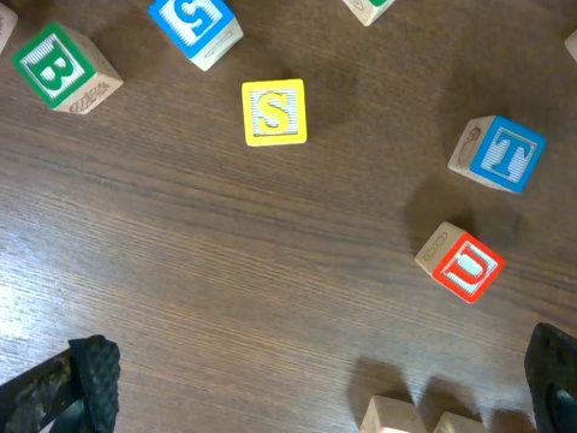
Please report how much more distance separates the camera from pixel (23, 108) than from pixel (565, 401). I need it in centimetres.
approx. 15.5 cm

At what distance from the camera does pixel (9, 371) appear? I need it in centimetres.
approx. 25.7 cm

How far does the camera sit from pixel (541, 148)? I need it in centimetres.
approx. 18.8 cm

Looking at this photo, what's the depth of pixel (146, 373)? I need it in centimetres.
approx. 25.3 cm

